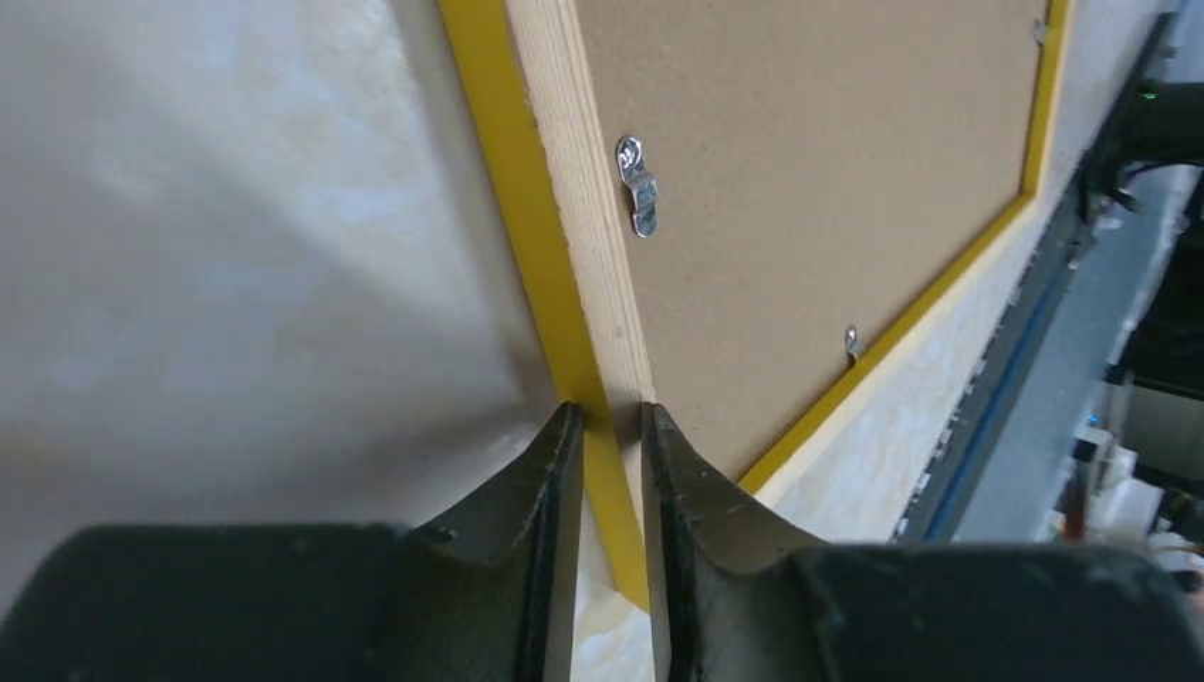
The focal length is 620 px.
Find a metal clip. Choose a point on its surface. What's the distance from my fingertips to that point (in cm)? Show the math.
Where the fingertips would meet: at (612, 421), depth ≈ 14.9 cm
Metal clip: at (638, 178), depth ≈ 14.8 cm
Ahead = object depth - fingertip depth = 14.8 - 14.9 = -0.1 cm
Right of the fingertips ≈ 0.6 cm
Down from the fingertips ≈ -5.8 cm
Distance = sqrt(ahead^2 + right^2 + down^2) = sqrt((-0.1)^2 + 0.6^2 + (-5.8)^2) = 5.8 cm
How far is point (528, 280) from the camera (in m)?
0.14
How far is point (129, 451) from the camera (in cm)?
9.4
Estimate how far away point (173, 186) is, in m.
0.09
